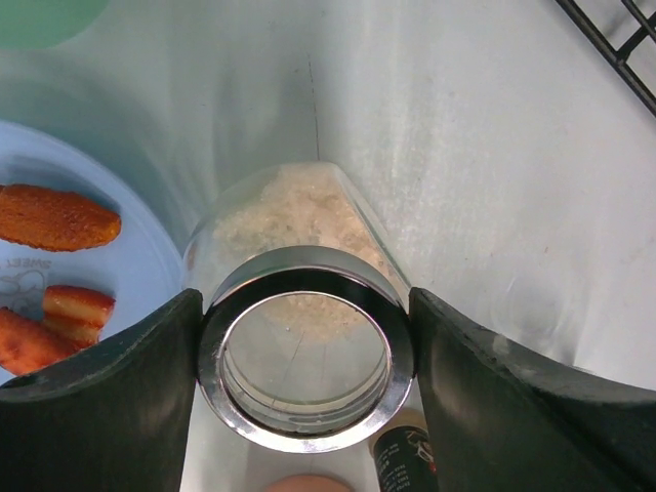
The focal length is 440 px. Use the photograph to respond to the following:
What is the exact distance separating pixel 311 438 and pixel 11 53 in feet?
0.694

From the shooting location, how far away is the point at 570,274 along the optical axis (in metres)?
0.249

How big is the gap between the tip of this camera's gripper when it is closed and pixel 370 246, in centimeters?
8.5

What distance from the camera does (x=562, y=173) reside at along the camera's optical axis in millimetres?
231

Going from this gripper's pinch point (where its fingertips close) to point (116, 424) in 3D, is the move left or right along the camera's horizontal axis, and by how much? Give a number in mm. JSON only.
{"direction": "left", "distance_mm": 31}

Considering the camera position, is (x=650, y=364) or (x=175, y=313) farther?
(x=650, y=364)

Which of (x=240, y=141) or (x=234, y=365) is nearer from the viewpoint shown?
(x=234, y=365)

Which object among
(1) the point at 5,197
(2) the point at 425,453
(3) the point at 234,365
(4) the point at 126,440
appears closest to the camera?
(4) the point at 126,440

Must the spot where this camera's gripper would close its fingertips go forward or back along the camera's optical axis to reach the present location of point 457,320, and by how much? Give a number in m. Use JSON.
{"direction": "back", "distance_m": 0.036}

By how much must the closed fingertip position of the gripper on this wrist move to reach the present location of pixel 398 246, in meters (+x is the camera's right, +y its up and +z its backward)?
(0.044, 0.017, -0.088)

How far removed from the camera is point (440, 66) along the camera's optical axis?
8.28 inches

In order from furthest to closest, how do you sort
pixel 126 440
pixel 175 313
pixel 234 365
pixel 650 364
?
1. pixel 650 364
2. pixel 234 365
3. pixel 175 313
4. pixel 126 440

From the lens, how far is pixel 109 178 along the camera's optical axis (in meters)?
0.201

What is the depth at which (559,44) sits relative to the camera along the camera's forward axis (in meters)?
0.211

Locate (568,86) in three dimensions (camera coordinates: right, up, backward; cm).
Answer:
(11.6, 7.7, -21.7)

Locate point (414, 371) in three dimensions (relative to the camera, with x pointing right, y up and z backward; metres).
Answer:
(0.026, -0.038, -0.133)

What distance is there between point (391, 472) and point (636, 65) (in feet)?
0.777

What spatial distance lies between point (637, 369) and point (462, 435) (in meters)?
0.236

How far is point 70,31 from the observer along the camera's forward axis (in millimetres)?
190

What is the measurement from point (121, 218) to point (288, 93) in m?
0.103

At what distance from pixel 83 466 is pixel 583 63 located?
25.0 centimetres

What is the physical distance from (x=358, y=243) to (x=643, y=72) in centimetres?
15.9

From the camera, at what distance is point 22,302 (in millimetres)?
227

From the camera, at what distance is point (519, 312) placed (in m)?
0.255

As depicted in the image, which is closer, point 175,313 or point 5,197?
point 175,313

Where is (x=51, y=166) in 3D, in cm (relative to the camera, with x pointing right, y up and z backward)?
(-13.2, 3.8, -20.4)

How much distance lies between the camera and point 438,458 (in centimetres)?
11.8
